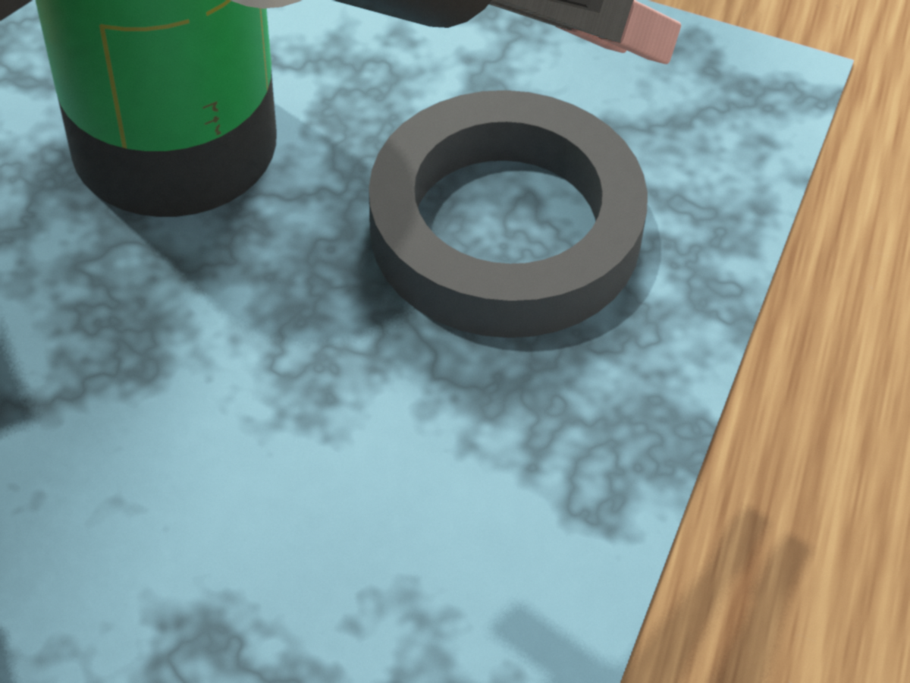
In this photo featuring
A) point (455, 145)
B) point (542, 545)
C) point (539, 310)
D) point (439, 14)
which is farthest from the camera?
point (455, 145)

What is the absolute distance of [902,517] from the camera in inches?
24.83

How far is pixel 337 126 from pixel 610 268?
14.8 cm

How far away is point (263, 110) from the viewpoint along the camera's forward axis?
2.282ft

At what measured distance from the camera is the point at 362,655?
0.589 m

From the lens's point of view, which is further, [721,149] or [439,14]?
[721,149]

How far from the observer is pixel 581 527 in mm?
622

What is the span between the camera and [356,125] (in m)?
0.738

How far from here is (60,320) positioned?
2.202 ft

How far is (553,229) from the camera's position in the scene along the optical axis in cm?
70.6

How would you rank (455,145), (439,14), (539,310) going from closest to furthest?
(439,14), (539,310), (455,145)

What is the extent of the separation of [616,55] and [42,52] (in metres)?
0.257

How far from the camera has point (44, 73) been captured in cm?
75.2

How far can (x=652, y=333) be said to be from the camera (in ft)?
2.215

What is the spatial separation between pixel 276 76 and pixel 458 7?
37.6cm

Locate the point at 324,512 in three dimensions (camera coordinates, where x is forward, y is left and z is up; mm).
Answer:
(622, 48, -63)

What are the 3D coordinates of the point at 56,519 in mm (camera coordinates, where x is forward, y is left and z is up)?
(618, 145, -65)

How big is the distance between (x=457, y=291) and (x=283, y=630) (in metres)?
0.147

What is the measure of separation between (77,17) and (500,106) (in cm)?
18.3

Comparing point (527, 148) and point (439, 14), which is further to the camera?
point (527, 148)

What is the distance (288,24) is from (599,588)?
313mm

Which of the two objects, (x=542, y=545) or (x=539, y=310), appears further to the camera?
(x=539, y=310)

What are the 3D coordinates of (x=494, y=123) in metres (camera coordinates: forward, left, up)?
(0.709, -0.016, 0.091)
